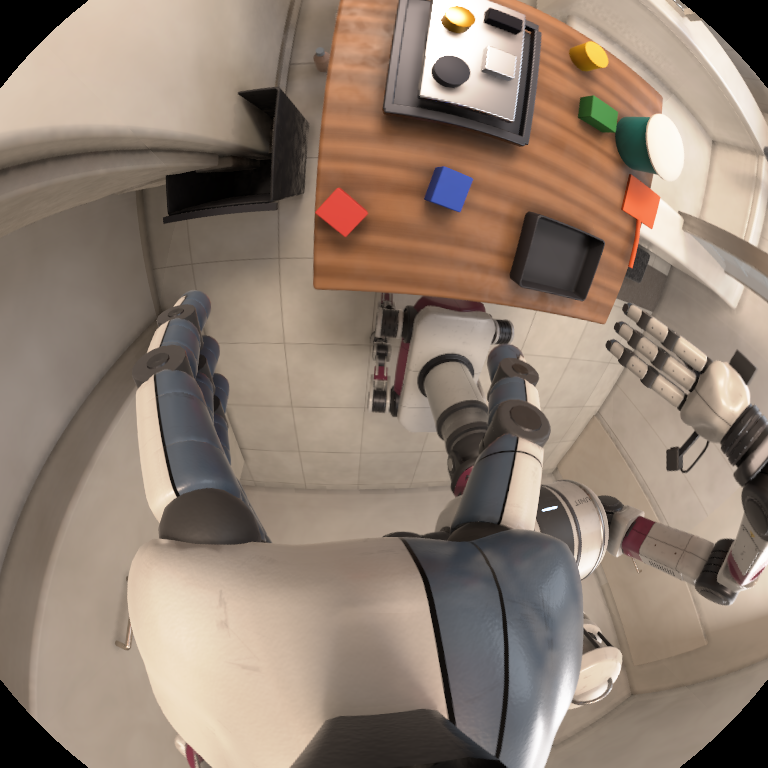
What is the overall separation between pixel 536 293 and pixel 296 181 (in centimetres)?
84.7

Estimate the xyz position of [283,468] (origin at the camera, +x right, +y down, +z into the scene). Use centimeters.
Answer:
(-78.4, 65.9, 212.2)

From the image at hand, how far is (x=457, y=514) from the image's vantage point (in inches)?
2.85

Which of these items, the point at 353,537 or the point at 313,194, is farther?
the point at 353,537

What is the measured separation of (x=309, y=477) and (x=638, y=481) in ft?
8.681

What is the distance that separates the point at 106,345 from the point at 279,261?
33.64 inches

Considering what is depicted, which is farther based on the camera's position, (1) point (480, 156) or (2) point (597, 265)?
(2) point (597, 265)

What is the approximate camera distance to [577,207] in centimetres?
40.4

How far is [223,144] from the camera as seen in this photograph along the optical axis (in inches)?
17.18

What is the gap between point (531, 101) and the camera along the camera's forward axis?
253 millimetres

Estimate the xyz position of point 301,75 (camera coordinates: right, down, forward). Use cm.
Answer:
(-32.3, -120.7, 64.6)

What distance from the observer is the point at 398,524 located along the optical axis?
7.126 feet

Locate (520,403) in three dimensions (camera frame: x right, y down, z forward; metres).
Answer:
(0.050, 0.007, 0.099)

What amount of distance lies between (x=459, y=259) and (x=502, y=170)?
7.24 inches

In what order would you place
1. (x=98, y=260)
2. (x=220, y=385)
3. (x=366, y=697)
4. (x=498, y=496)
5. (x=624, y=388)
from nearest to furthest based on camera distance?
(x=366, y=697) → (x=498, y=496) → (x=220, y=385) → (x=98, y=260) → (x=624, y=388)

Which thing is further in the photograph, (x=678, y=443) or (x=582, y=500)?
(x=678, y=443)

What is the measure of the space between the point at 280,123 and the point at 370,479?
232.0 centimetres

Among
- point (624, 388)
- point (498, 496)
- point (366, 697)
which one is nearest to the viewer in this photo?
point (366, 697)

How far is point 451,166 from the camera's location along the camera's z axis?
367mm

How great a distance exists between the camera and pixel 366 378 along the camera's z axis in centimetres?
164.0

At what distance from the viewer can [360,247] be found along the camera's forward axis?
0.447 meters

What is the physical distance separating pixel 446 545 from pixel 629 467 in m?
2.601

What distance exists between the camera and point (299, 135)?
69.8 cm
